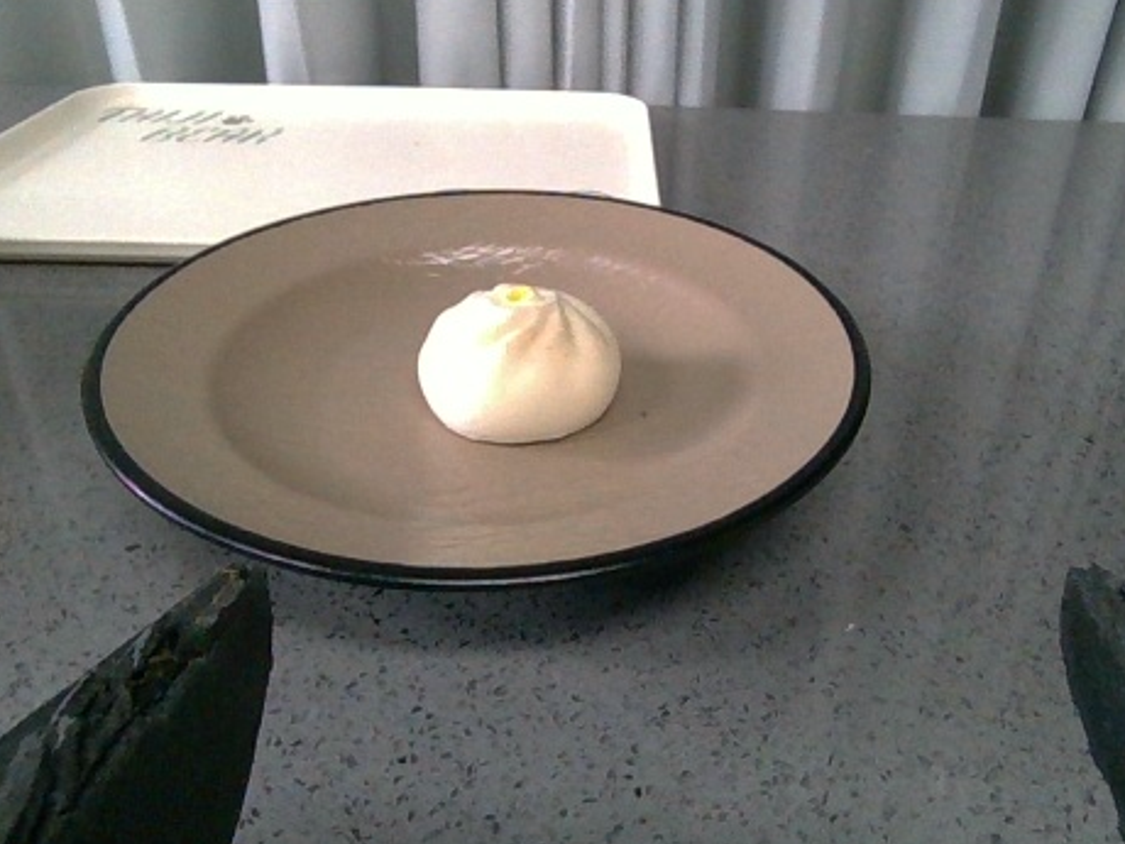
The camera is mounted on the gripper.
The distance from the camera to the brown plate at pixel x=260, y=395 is 30 cm.
